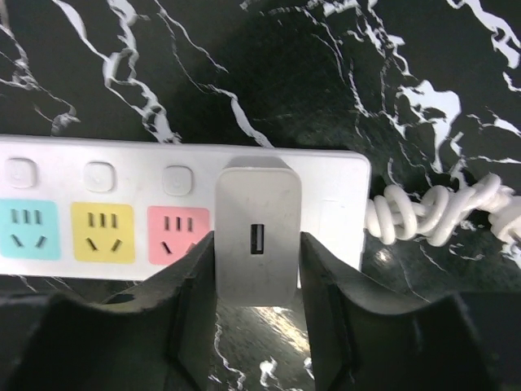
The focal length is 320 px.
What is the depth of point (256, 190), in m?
0.119
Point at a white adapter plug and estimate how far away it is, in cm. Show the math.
Pixel: (257, 189)
Opposite edges: (215, 230), (300, 232)
Size in the image = √((300 - 215)² + (232 - 230)²) = 85 px
True size ≈ 3.3 cm
Distance from the camera = focal length · true size / size in the image = 320 · 3.3 / 85 = 12.4 cm
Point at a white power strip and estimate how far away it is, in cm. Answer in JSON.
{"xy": [93, 209], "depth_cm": 17.7}
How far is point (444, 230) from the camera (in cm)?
17.8
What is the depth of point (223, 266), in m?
0.124
